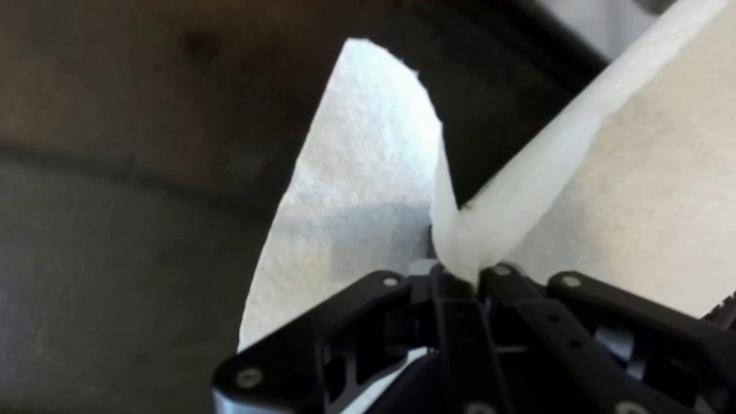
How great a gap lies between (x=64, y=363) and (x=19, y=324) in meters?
0.020

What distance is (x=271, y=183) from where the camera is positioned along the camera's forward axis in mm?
144

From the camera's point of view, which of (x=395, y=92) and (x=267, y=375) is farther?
(x=395, y=92)

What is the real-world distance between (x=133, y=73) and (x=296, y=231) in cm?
7.0

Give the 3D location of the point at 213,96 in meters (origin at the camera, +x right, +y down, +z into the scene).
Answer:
(-0.048, -0.034, 0.130)

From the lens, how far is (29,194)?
0.409ft

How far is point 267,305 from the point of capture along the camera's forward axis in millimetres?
159

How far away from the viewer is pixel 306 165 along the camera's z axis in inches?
5.75

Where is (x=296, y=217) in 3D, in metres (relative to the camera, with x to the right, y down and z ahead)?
(-0.027, 0.003, 0.152)

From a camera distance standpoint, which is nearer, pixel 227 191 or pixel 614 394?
pixel 614 394

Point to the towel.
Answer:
[368,156]

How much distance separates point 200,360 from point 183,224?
0.185 feet

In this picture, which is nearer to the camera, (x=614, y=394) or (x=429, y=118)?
(x=614, y=394)

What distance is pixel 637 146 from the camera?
0.156 meters

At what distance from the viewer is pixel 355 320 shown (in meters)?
0.103

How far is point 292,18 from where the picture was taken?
0.128 meters

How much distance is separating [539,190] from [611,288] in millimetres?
48

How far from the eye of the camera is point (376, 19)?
13.6 centimetres
